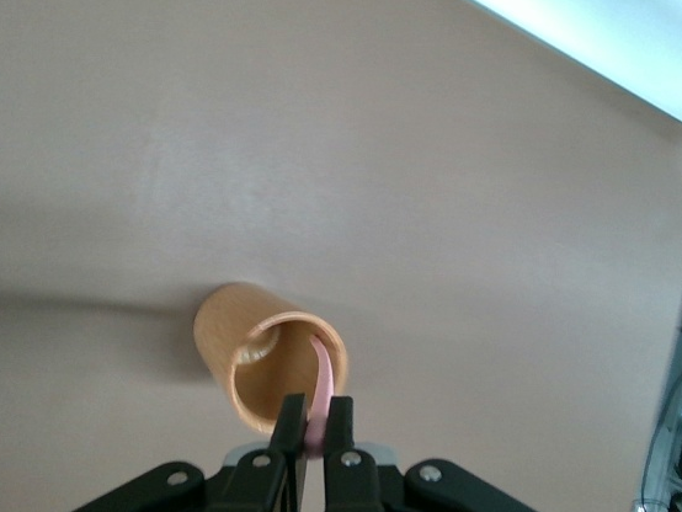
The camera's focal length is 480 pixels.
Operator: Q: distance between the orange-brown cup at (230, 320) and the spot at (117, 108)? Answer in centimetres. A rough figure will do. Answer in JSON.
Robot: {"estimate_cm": 18}
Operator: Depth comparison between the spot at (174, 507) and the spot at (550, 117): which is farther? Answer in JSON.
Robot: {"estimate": "spot at (550, 117)"}
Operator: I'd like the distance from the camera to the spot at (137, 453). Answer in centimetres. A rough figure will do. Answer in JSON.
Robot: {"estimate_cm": 39}
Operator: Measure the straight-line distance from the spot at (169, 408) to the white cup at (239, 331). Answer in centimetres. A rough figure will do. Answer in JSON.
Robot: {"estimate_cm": null}
